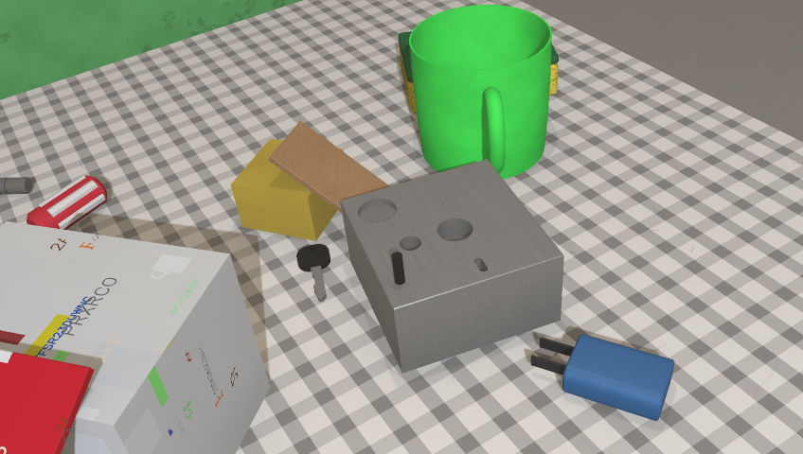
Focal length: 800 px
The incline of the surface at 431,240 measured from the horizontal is 0 degrees.
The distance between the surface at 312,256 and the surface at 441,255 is 10.4 centimeters.
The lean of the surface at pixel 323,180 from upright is 54 degrees.
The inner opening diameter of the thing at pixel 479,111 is 8.7 centimeters.
